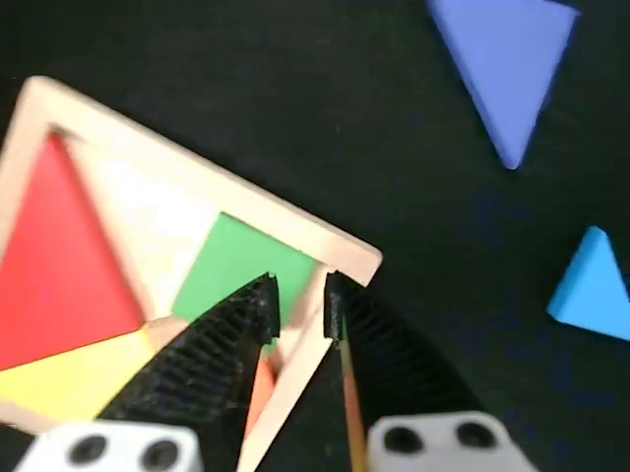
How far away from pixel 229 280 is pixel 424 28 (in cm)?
10.4

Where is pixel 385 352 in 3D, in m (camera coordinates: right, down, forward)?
(0.017, 0.027, 0.099)

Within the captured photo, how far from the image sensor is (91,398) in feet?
0.545

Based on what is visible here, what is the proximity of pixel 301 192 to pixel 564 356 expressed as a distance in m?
0.119

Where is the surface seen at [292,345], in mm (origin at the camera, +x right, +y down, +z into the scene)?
(-6, 43, 166)

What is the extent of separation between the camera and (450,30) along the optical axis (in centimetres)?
13.7

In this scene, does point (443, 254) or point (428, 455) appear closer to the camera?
point (428, 455)

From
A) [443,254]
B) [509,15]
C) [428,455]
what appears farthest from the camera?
[443,254]

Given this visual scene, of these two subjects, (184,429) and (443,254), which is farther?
(443,254)

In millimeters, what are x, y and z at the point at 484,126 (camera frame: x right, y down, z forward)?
(58, -34, 147)

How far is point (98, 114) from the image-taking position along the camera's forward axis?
140 mm

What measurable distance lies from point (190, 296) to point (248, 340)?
0.188 feet

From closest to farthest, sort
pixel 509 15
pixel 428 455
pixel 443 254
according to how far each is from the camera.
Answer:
1. pixel 428 455
2. pixel 509 15
3. pixel 443 254

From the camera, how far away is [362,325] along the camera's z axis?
109 millimetres

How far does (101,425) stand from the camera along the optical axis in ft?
0.251

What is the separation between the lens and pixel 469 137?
5.85 inches

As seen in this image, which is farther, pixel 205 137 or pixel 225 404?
pixel 205 137

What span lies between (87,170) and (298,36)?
81 millimetres

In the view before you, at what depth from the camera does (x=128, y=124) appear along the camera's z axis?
14.1cm

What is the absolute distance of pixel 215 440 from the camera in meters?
0.080

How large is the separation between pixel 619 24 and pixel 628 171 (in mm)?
48

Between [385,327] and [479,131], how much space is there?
0.259 feet

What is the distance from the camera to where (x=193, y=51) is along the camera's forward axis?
139mm
